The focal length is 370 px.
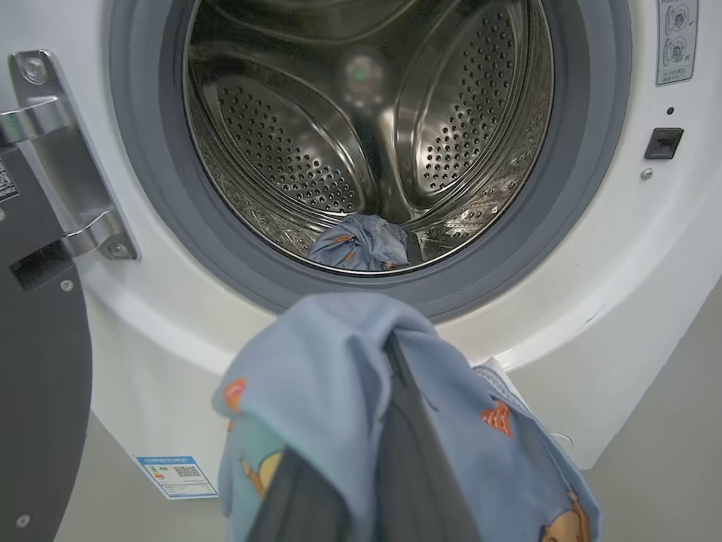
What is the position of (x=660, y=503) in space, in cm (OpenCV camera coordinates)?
(37.5, 29.2, 43.8)

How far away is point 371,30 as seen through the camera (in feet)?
1.510

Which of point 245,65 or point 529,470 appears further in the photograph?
point 245,65

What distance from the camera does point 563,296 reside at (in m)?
0.302

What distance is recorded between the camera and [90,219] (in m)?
0.232

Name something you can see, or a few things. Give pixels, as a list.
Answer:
- garment [337, 376]

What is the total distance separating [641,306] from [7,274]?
1.378ft

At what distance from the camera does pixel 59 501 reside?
230mm

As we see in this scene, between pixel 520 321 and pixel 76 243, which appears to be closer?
pixel 76 243

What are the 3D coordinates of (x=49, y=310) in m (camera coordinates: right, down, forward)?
(-0.173, 0.022, 0.205)

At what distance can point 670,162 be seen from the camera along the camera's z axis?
23.7 cm

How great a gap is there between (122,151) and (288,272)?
15.0cm

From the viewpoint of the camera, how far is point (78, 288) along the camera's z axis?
0.223 metres

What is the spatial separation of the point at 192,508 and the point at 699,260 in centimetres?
58.5

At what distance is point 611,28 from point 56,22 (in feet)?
0.966

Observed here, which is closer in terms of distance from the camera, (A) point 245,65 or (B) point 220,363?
(B) point 220,363

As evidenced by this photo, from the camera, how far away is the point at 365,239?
0.421 metres

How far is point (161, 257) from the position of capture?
266 millimetres
